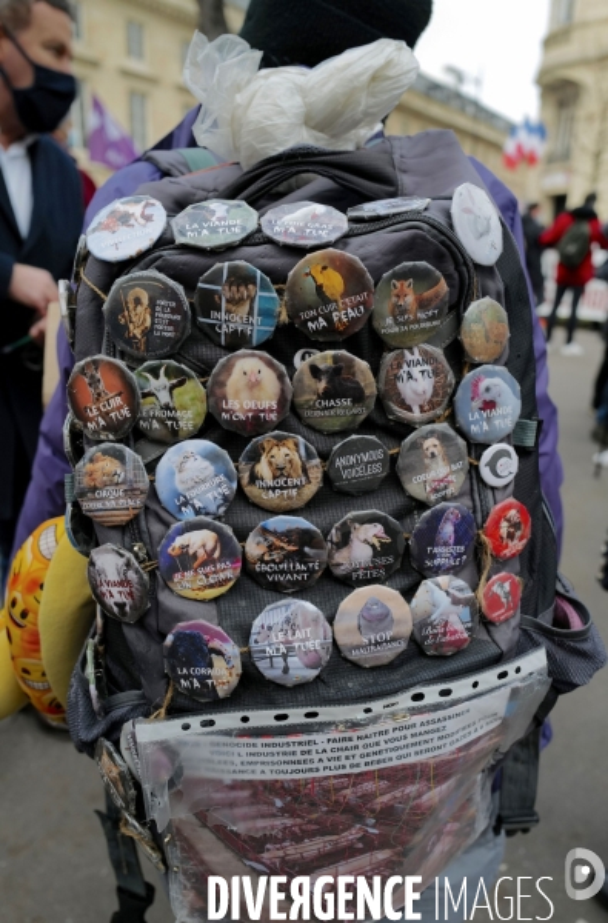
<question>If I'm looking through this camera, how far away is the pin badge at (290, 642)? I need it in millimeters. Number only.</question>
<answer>592</answer>
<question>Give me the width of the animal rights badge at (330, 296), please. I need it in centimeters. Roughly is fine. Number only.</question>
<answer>6</answer>
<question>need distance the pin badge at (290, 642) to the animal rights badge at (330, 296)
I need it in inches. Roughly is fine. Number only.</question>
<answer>9</answer>
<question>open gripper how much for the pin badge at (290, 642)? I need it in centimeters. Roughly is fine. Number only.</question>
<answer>5</answer>
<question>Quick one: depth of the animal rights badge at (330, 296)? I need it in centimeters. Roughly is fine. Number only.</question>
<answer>58</answer>
